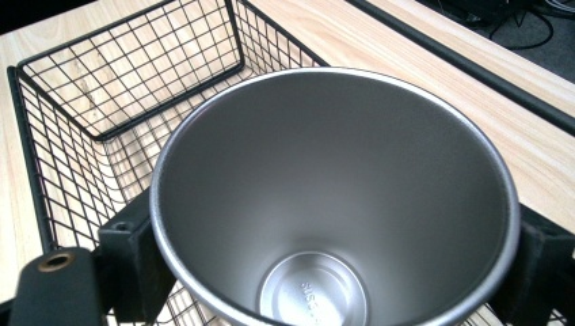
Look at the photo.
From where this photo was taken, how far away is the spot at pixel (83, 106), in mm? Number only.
270
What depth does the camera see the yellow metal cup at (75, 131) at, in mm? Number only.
Not in frame
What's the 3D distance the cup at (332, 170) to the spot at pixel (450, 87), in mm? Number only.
190
